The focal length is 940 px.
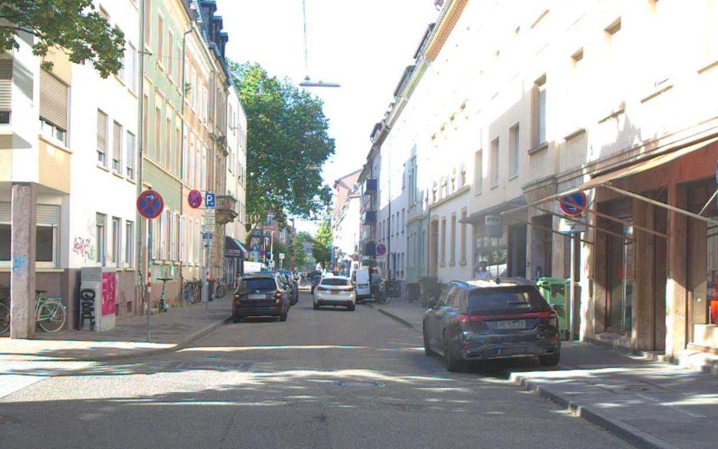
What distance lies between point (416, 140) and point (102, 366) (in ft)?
129

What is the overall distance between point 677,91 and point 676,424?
25.9ft

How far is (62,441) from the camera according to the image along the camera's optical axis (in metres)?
8.37

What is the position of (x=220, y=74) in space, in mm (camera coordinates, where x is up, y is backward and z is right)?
(8081, -53622, -7863)

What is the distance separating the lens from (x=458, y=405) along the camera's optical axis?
36.4 ft

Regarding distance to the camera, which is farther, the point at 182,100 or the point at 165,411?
the point at 182,100

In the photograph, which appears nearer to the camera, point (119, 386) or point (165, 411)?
point (165, 411)

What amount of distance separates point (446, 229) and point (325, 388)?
100.0ft

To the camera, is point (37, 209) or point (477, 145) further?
point (477, 145)

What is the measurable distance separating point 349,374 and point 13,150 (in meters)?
9.40

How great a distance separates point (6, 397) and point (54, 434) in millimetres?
2711

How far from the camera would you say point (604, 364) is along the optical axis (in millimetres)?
15090

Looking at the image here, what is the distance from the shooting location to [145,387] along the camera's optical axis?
39.5ft

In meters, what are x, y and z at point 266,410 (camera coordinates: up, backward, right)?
(-1.91, -10.11, -1.00)

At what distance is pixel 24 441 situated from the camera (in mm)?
8292

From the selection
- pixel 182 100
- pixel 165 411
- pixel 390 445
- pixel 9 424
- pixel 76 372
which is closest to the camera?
pixel 390 445

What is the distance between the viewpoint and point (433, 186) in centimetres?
4660

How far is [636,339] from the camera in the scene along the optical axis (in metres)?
17.5

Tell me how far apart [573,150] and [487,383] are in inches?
385

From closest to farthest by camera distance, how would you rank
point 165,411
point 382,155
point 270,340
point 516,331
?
point 165,411
point 516,331
point 270,340
point 382,155

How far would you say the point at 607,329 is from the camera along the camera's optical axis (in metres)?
19.7

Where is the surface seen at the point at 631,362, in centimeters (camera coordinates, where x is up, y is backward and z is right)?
(-213, -1538, 440)

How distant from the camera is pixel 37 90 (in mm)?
19358
